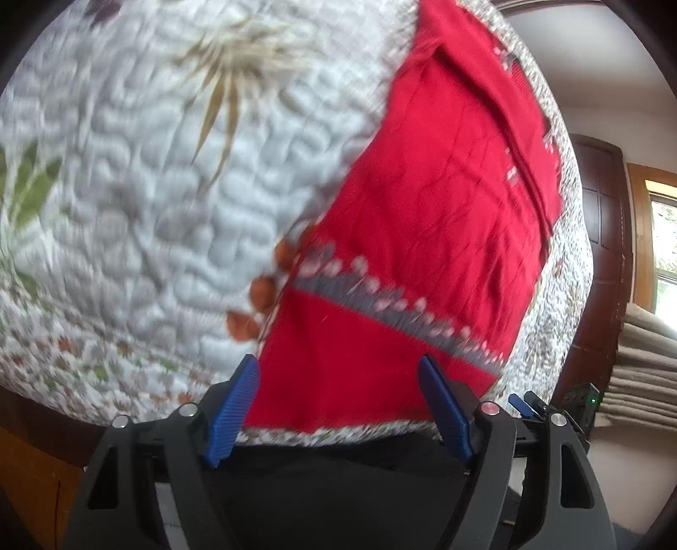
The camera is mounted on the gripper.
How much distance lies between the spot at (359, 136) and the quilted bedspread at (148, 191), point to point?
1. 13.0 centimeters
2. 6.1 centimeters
1.
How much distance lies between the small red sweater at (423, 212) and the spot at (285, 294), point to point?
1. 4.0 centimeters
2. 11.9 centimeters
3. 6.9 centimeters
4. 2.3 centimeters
2.
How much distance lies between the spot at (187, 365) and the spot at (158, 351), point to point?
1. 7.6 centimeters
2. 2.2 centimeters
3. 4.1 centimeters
2.
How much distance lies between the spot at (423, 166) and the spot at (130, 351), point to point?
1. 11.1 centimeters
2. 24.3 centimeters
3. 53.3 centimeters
2.
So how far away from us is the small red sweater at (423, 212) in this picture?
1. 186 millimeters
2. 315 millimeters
1.
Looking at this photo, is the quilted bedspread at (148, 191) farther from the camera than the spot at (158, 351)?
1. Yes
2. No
2.
